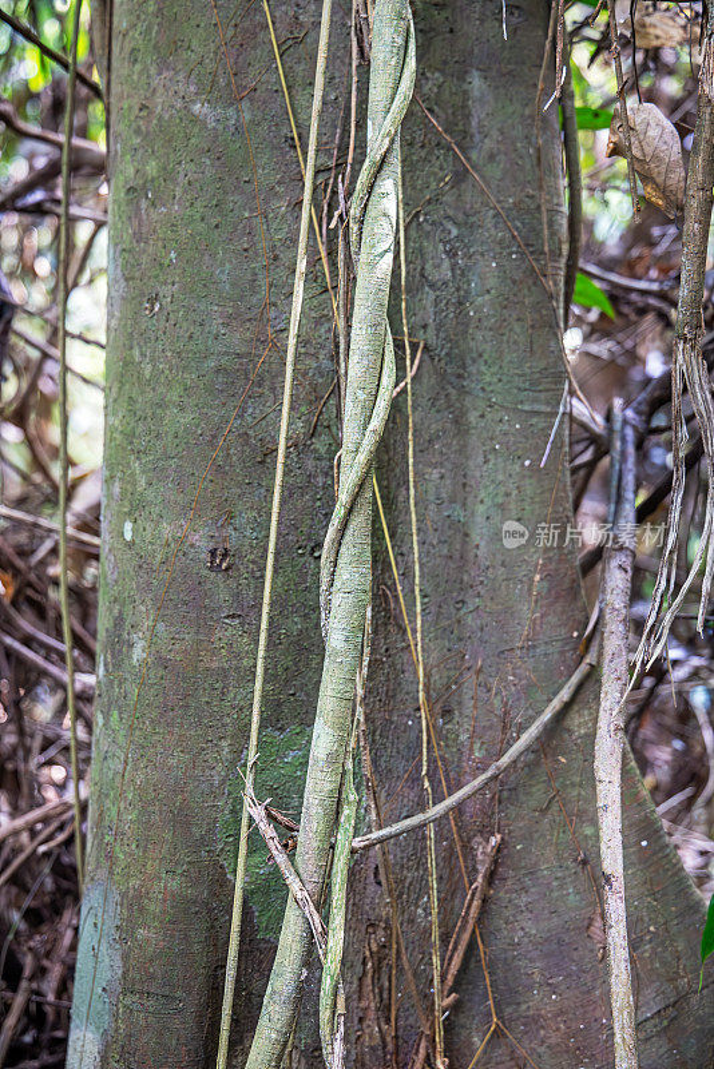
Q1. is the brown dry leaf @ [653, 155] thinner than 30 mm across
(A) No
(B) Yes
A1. A

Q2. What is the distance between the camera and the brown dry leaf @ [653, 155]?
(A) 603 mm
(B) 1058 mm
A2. B

